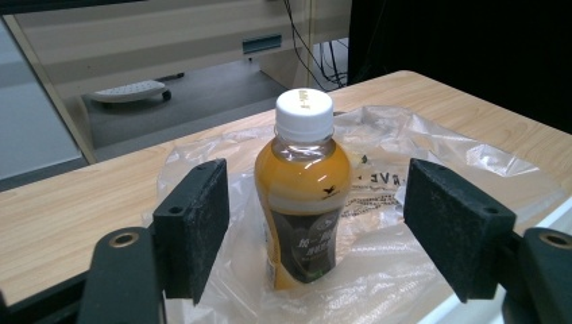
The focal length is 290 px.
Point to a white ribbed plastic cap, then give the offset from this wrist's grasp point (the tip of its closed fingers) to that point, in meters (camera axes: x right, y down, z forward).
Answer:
[305,112], offset (0.000, -0.031, 0.028)

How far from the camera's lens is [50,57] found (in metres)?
1.04

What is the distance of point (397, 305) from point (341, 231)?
13.8cm

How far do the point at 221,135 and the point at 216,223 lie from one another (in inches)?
7.79

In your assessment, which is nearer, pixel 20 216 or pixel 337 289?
pixel 337 289

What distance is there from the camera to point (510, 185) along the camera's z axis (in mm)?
249

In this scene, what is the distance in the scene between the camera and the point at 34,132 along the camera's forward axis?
1.12 meters

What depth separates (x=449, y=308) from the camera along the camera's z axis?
0.506ft

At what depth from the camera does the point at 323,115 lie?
14.3 centimetres

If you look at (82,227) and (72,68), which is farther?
(72,68)

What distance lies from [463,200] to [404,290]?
9.3 cm

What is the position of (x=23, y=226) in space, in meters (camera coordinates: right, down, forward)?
(-0.269, 0.065, 0.298)

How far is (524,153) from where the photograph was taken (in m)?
0.39

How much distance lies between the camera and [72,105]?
1289 millimetres

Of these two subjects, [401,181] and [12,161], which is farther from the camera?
[12,161]

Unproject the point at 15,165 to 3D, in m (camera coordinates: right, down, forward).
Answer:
(-1.066, 0.012, 1.143)

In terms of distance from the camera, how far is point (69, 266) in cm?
26.1
